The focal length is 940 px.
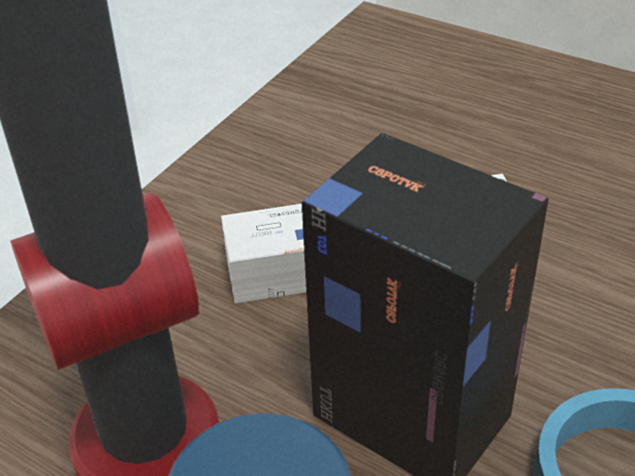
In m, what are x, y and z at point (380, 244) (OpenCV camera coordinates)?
(0.027, 0.003, 0.409)

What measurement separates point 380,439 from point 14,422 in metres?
0.211

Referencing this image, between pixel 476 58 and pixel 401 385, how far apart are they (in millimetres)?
424

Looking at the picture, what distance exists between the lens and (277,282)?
23.44 inches

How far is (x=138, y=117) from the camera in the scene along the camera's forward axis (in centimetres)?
229.7

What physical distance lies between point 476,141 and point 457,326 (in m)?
0.337

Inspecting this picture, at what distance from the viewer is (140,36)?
8.492ft

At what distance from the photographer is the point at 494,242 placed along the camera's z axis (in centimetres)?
40.2

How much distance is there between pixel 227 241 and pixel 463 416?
8.05 inches

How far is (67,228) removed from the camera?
0.361 meters

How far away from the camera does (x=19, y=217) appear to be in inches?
79.92

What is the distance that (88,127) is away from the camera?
1.083ft

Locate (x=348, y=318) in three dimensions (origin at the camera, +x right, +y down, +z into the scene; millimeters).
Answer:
(15, 39, 457)

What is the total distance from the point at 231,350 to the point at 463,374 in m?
0.188

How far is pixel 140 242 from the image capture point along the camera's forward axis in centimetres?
38.7

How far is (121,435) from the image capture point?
45.7 centimetres

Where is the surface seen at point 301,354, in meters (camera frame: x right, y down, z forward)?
(-0.009, 0.070, 0.568)

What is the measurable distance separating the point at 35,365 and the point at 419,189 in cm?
27.7
